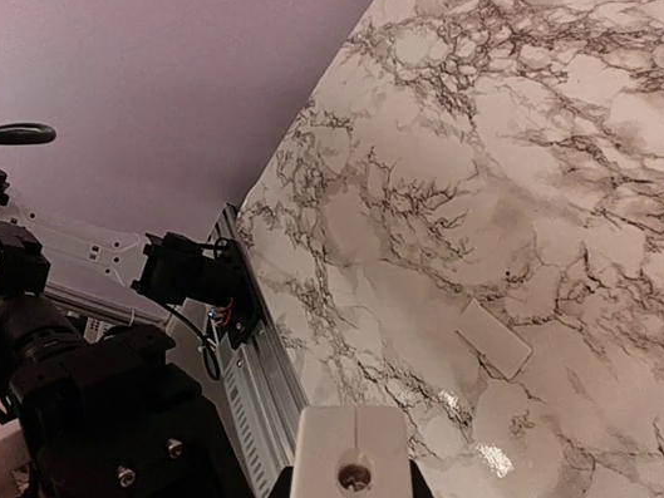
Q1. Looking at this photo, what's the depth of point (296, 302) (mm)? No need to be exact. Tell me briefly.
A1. Its depth is about 468 millimeters.

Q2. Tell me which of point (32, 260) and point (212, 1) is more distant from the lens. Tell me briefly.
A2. Point (212, 1) is further away.

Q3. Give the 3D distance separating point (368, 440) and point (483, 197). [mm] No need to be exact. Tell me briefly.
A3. Best guess: 280 millimeters.

